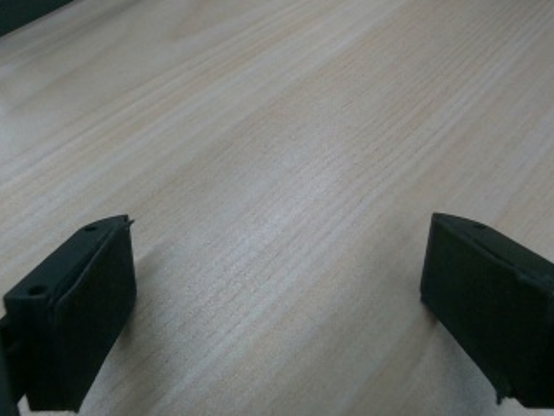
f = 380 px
1. Distance from camera to point (4, 226): does it exceed 5.6 cm? Return a boolean.
true
2. Tell me the distance from the viewpoint to point (104, 248).
roughly 7.0 cm
3. Of point (42, 186) and point (452, 37), is the latter farther from the camera? Return a boolean.
true
4. distance from camera to point (238, 137)?
roughly 13.0 cm
5. How far do you reckon point (4, 226) is from point (433, 292)?
roughly 12.1 cm
6. How far back from the lens is point (92, 326)?
roughly 6.4 cm
